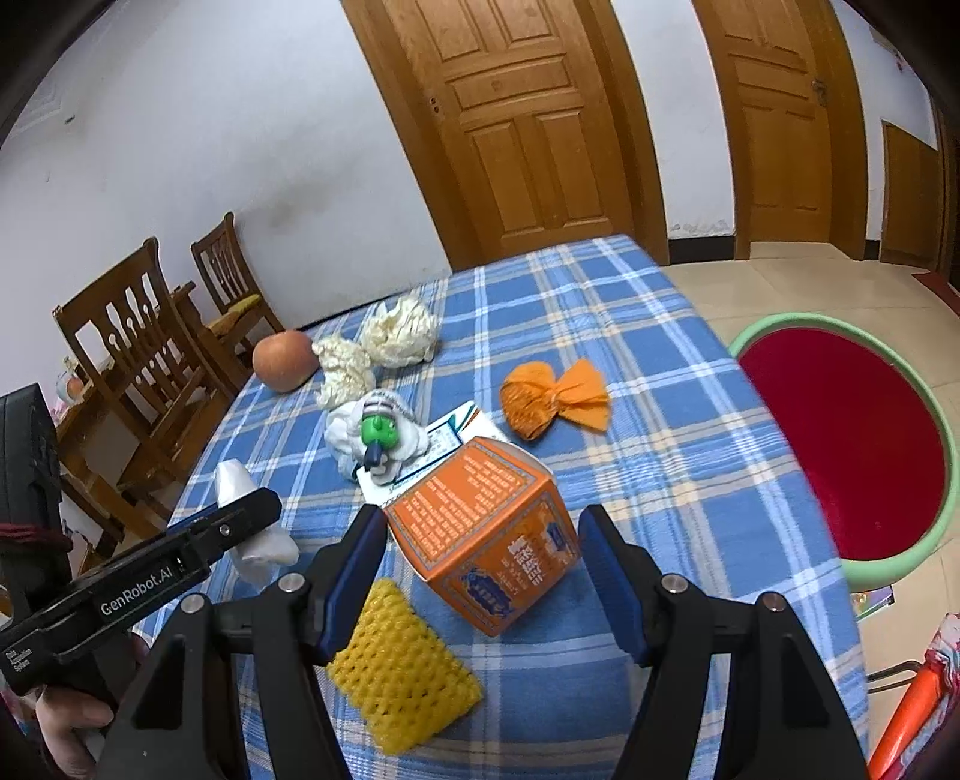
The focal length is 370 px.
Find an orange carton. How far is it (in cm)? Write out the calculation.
Location: (485, 526)
Edge pixels: (427, 583), (550, 473)
Size in pixels = √((550 - 427)² + (583 - 473)²) = 165 px
Actual size ≈ 4.8 cm
Depth = focal length × actual size / size in pixels = 370 × 4.8 / 165 = 10.8 cm
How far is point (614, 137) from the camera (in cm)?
119.4
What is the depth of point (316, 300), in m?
1.716
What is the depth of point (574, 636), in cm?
13.6
